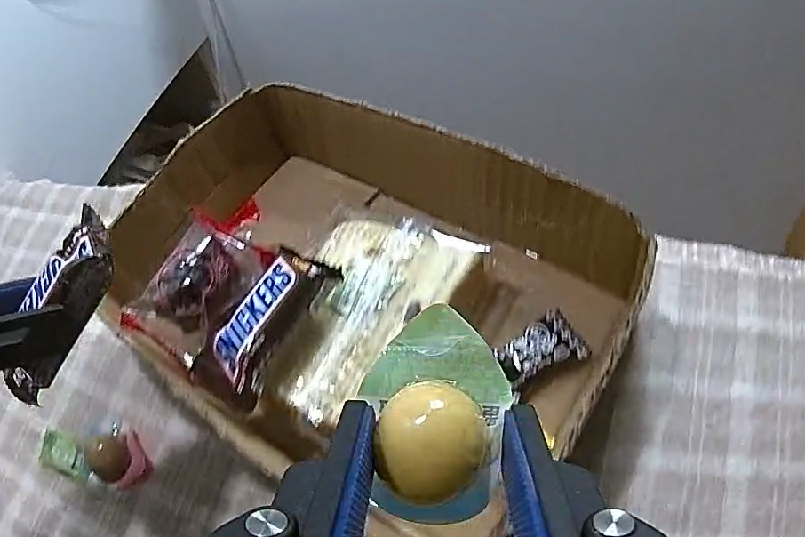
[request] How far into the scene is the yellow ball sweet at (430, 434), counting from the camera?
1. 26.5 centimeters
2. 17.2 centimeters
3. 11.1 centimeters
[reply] 3.
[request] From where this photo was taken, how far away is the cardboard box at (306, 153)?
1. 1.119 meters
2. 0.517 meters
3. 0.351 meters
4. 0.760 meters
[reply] 3.
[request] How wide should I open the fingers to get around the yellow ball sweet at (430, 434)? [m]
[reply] 0.026 meters
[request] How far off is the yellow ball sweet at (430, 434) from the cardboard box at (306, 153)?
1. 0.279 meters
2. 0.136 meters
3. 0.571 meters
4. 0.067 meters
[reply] 1.
